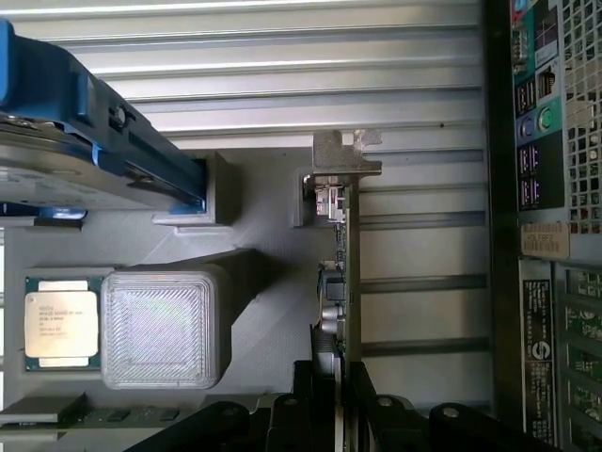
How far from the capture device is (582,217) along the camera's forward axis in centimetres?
16.4

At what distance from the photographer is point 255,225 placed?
226 millimetres

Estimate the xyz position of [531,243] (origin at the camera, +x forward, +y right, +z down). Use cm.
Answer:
(20.0, 12.6, 0.7)

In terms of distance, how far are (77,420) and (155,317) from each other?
174 millimetres

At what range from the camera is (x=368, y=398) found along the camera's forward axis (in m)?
0.105

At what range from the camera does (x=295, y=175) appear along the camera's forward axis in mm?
188

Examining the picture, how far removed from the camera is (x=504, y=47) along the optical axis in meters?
0.212

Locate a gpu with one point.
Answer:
[344, 269]

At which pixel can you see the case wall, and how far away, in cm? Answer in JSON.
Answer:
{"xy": [504, 187], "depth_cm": 21.3}

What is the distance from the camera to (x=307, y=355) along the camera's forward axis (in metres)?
0.224

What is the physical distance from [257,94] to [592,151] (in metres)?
0.179

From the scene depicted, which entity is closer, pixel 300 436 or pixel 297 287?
pixel 300 436

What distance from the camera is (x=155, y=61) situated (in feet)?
0.772

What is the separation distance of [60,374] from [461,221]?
257 millimetres

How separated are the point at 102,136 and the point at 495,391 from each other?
23.4 centimetres

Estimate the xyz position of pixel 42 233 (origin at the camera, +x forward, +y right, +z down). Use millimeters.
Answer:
(226, -159, 2)

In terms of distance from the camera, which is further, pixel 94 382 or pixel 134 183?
pixel 94 382

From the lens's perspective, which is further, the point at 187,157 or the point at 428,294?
the point at 428,294

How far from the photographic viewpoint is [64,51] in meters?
0.076
